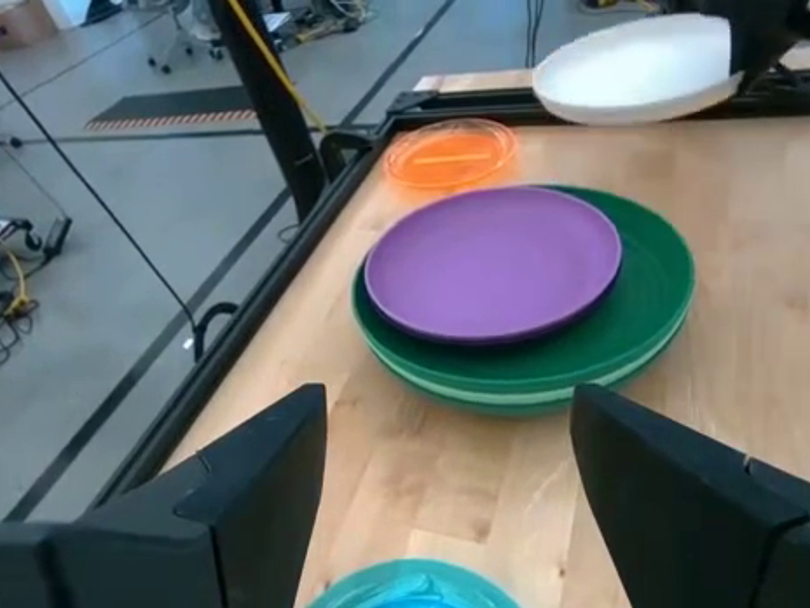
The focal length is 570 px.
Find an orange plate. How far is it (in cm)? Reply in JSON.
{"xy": [453, 151], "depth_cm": 68.4}
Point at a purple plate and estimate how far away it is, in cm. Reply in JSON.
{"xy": [491, 264], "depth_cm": 44.5}
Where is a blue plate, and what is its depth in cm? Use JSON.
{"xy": [411, 593], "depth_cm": 31.2}
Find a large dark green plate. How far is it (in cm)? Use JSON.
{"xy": [538, 366], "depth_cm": 36.1}
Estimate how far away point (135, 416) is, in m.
1.77
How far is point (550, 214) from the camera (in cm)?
46.7
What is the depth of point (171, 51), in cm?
470.1
